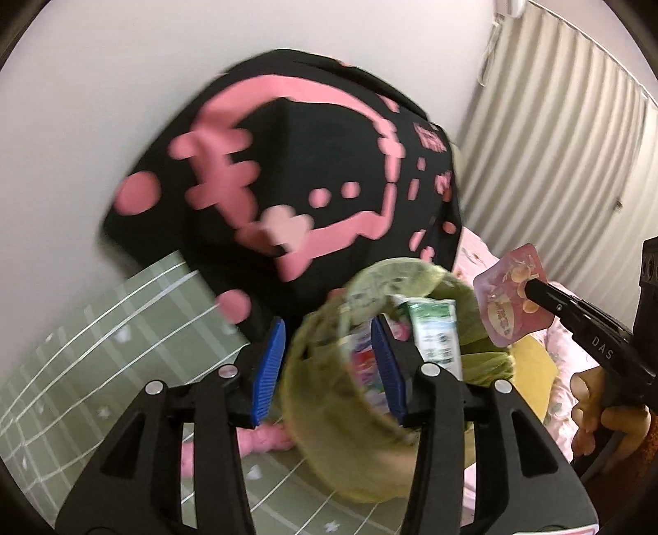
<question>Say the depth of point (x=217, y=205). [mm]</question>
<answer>227 mm</answer>
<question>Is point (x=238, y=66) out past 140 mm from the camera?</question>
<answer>Yes</answer>
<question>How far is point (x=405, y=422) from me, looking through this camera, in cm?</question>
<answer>6.2 cm</answer>
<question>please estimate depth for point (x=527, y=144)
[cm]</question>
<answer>121.3 cm</answer>
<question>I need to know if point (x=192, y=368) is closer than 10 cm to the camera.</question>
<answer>No</answer>
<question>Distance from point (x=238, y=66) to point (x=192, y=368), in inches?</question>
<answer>12.0 in</answer>
